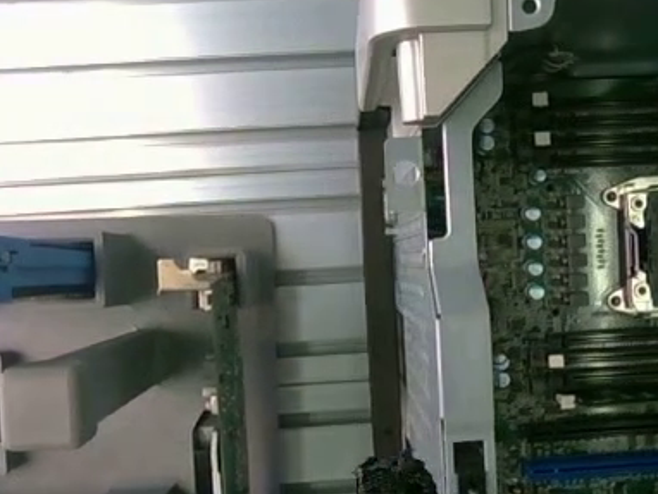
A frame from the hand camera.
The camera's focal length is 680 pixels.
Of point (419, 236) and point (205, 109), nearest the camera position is point (419, 236).
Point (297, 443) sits 37.6cm from the camera.
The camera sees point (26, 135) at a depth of 38.4cm.
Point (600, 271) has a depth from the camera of 35.5cm.
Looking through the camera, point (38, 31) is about 38.5cm away.
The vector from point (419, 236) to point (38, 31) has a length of 26.4cm.
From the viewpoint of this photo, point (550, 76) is 34.9cm away.
